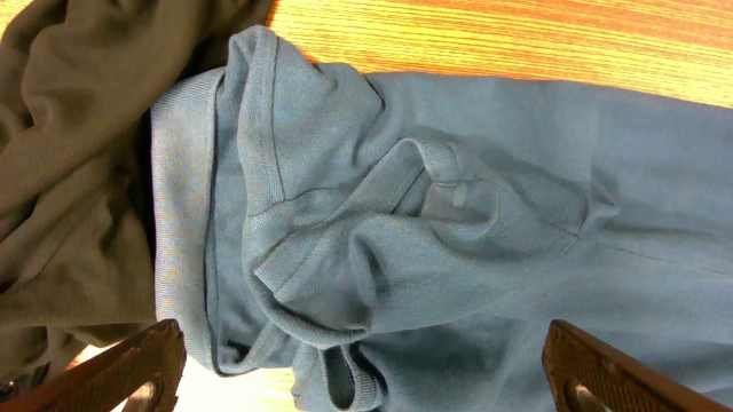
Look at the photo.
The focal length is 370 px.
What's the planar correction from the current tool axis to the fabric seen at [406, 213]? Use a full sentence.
Aligning the claw with the fabric seen at [406, 213] in the tool frame takes 2.6 centimetres right and 3.8 centimetres down.

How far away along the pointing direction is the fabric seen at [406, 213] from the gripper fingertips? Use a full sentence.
In the pointing direction, the distance still to close between the jaws and the fabric seen at [406, 213] is 14.4 centimetres.

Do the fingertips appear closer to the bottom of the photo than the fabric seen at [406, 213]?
Yes.

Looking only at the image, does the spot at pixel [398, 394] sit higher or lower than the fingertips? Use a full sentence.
The spot at pixel [398, 394] is lower in the image.

